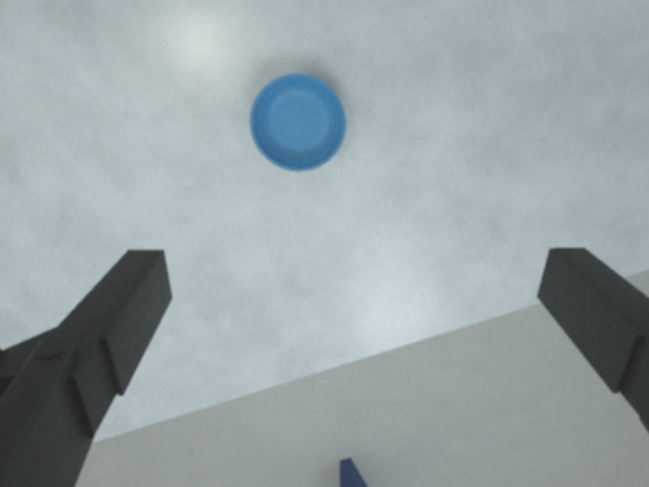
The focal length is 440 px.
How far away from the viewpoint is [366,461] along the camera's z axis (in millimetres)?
1908

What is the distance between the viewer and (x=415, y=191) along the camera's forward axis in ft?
1.367

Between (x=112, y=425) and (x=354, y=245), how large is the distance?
399 mm

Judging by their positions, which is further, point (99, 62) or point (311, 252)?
point (311, 252)

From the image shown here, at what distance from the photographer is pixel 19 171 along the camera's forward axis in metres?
0.411

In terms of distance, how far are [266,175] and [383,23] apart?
0.162 meters

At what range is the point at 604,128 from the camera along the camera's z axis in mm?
389

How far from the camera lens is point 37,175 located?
0.413 m

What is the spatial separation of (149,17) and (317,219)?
0.221 meters

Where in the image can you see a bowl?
(298, 123)

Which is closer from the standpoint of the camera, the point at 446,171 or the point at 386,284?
the point at 446,171

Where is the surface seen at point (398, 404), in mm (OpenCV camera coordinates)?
(290, 635, 1754)

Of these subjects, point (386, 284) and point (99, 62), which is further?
point (386, 284)

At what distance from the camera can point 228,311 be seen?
48.2 cm

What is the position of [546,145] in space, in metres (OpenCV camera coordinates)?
(0.197, -0.087, 0.396)

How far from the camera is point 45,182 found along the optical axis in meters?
0.416

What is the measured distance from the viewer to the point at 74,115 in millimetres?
387

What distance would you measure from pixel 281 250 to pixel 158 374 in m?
0.227
